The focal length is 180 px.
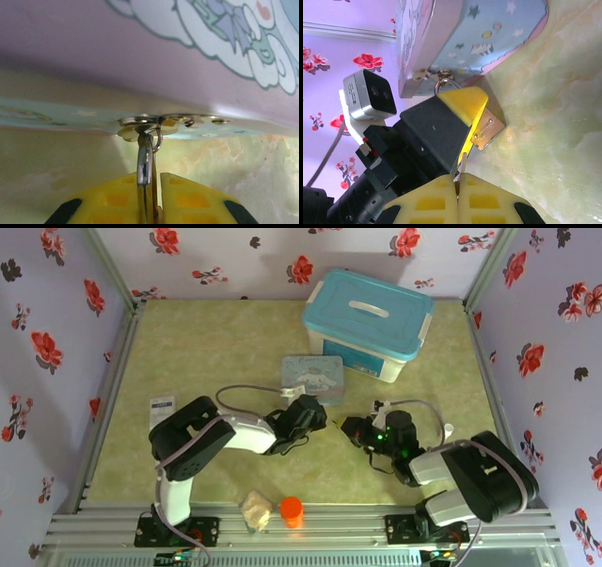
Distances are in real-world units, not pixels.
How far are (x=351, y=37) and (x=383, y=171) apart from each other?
0.845 metres

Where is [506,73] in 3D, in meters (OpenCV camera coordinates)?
(0.044, -0.032, 0.151)

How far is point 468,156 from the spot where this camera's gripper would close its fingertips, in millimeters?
128

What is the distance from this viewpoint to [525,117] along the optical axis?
0.437ft

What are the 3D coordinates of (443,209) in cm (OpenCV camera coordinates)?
(-0.3, 3.3, 6.1)

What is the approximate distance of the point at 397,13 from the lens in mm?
224

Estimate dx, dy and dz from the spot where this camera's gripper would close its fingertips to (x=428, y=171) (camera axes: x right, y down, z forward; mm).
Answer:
(-20, 8, 43)

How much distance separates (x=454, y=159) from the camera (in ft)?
0.421

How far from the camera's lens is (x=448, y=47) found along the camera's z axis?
0.420ft

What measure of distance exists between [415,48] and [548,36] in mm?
91

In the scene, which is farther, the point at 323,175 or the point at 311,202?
the point at 323,175

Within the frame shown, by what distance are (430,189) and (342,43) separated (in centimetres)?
88.5

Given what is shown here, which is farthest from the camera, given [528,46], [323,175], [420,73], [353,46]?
[353,46]

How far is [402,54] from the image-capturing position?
193mm

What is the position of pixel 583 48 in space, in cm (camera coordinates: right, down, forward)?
(6.7, -3.3, 9.3)

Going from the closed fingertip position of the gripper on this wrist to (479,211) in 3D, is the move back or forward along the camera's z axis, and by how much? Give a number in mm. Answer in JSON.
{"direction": "back", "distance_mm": 34}

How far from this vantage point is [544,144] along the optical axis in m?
0.117

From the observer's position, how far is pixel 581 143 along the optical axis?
0.095 metres

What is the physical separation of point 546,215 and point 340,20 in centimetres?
88.6

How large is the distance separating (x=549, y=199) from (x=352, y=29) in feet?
2.962

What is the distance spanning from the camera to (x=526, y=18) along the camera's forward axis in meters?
0.107

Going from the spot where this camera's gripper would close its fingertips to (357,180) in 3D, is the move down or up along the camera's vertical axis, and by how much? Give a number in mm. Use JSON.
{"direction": "down", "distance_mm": 20}

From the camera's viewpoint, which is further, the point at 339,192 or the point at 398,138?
the point at 339,192

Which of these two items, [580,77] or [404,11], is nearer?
[580,77]

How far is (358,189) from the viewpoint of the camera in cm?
14.5

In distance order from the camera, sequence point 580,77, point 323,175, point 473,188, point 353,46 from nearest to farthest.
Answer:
point 473,188, point 580,77, point 323,175, point 353,46

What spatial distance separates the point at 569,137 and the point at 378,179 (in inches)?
4.69
